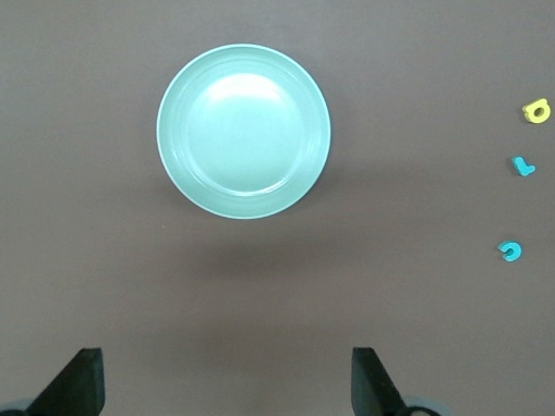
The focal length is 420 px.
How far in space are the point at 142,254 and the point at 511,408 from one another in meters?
0.544

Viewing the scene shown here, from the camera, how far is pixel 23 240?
52.9cm

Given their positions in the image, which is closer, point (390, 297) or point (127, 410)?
point (390, 297)

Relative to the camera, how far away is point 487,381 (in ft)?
1.932

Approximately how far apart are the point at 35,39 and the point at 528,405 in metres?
0.790

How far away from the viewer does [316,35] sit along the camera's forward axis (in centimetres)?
47.4

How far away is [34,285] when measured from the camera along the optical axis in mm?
545

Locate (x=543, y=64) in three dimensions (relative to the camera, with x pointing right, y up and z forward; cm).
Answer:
(30.1, 16.3, 48.7)

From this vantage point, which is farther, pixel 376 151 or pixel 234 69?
pixel 376 151

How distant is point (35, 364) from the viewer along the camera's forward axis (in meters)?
0.575

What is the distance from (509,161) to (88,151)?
507 mm

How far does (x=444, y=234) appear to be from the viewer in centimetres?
53.5

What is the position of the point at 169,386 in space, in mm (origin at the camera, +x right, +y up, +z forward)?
(-151, -248, 585)

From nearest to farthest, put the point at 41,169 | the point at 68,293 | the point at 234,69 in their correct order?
the point at 234,69, the point at 41,169, the point at 68,293

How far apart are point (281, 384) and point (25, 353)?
0.358 metres

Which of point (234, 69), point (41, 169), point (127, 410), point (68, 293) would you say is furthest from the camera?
point (127, 410)

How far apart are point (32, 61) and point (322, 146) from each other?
0.354 m

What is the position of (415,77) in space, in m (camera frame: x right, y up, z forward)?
(0.158, 0.150, 0.488)

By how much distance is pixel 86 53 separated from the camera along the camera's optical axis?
474mm

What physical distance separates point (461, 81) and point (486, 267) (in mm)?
234

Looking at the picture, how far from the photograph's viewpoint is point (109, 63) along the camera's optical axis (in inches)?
18.80

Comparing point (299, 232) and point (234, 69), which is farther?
point (299, 232)

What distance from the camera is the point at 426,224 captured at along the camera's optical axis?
532 millimetres
